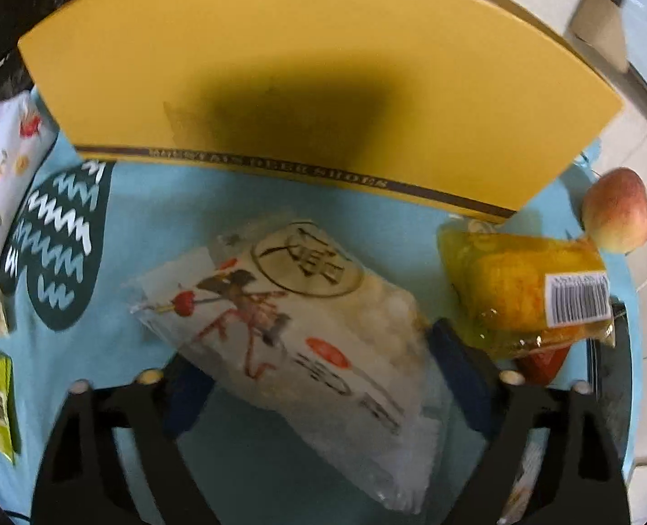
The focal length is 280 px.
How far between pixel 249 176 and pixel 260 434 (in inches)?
5.32

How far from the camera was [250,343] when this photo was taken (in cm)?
7.3

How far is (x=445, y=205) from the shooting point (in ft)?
0.501

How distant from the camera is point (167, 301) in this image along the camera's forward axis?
7.0 cm

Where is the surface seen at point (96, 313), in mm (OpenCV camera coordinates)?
(-123, 30, 113)

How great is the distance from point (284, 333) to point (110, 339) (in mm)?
107

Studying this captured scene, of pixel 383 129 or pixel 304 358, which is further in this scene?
pixel 383 129

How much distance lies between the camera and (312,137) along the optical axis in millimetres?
120

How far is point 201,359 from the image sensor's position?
0.226 feet

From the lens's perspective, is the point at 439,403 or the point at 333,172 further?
the point at 333,172

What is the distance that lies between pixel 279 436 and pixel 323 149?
0.437 ft

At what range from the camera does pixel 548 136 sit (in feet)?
0.282

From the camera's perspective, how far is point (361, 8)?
59 millimetres

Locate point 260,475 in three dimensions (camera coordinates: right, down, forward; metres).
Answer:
(-0.028, 0.095, 0.095)

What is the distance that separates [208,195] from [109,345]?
101mm

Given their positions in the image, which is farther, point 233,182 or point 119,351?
point 233,182

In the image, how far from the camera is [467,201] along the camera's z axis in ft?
0.477
